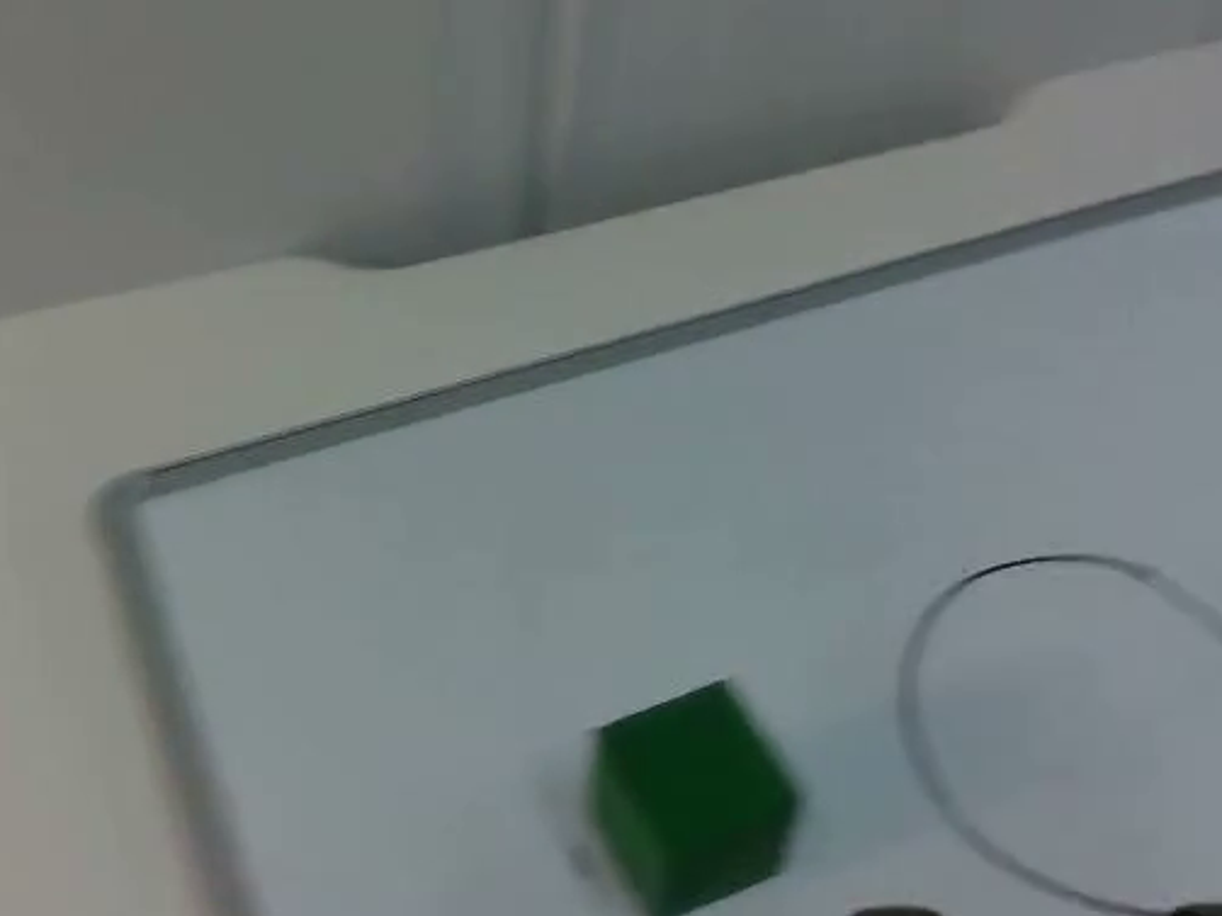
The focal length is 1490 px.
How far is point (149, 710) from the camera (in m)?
0.539
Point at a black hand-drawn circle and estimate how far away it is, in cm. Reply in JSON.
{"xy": [1065, 730], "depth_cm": 53.0}
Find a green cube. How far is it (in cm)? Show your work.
Position in the image: (693, 795)
Endpoints: (648, 710), (738, 891)
Span in pixels = sqrt((738 - 648)^2 + (891 - 710)^2) = 202 px
Real span ≈ 6.6 cm
Depth = focal length * real span / span in pixels = 1490 * 6.6 / 202 = 48.7 cm
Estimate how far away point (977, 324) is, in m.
0.671
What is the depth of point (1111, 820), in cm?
50.6
